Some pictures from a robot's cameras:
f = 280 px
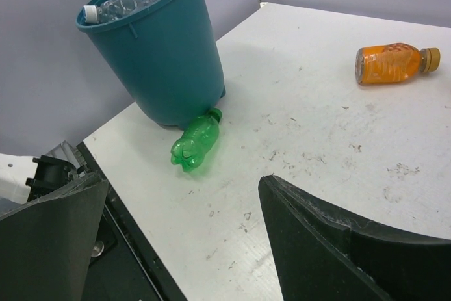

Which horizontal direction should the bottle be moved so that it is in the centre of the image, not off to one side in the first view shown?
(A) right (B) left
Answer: B
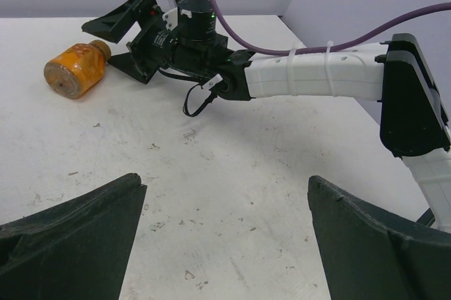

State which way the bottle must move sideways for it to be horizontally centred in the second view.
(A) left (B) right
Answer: B
